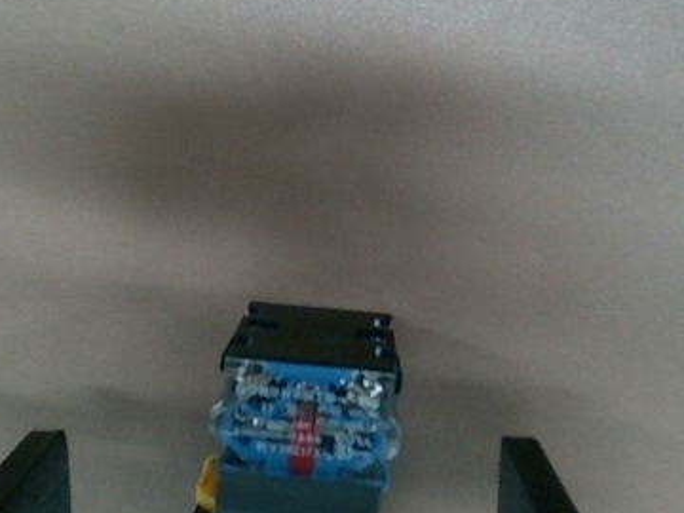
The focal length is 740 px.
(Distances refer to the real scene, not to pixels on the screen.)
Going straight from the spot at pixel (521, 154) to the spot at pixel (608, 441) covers 2.8 inches.
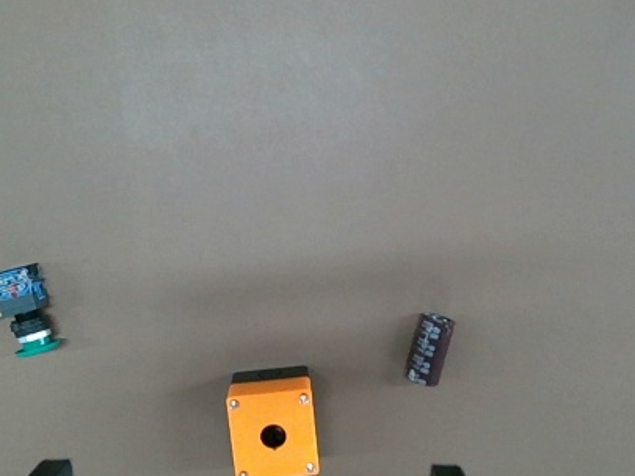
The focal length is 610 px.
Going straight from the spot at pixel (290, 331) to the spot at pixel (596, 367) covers 11.5 inches.
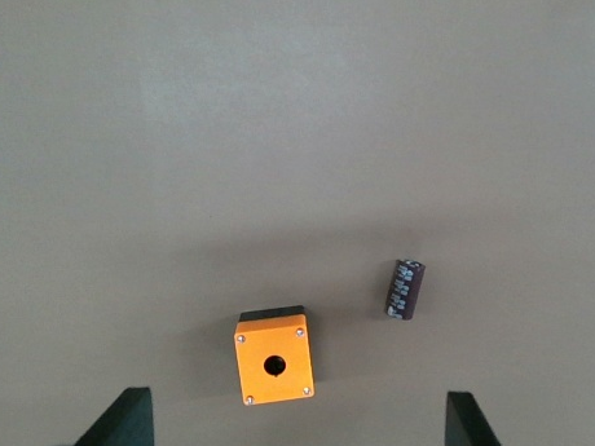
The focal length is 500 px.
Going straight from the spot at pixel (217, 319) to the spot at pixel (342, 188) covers 7.8 inches.
